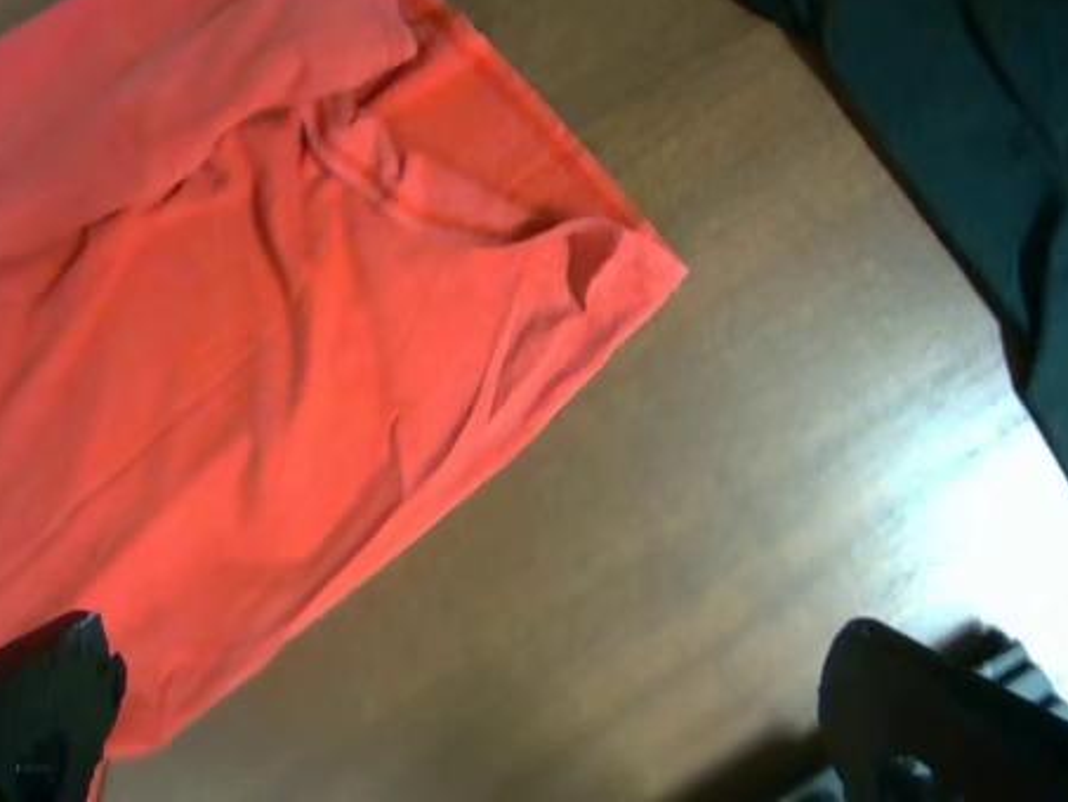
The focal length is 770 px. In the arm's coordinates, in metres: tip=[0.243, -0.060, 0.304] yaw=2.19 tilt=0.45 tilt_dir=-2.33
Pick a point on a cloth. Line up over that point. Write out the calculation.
Cloth: pixel (168, 310)
Where the gripper would land: (525, 450)
Offset right in the image ≈ -0.199 m
Offset up in the image ≈ 0.076 m
Image right, in the arm's axes = (cos(yaw), sin(yaw)) = (cos(2.19), sin(2.19)) = (-0.580, 0.814)
Image up, in the arm's axes = (-sin(yaw), cos(yaw)) = (-0.814, -0.580)
Move = offset right * image right + offset up * image up = -0.199 * (-0.580, 0.814) + 0.076 * (-0.814, -0.580) = (0.054, -0.206) m
Target = tip + move = (0.243, -0.060) + (0.054, -0.206) = (0.297, -0.266) m
Length of the move = sqrt(0.054^2 + (-0.206)^2) = 0.213 m
Lined up already (within 0.02 m)? 0.213 >= 0.02, so no
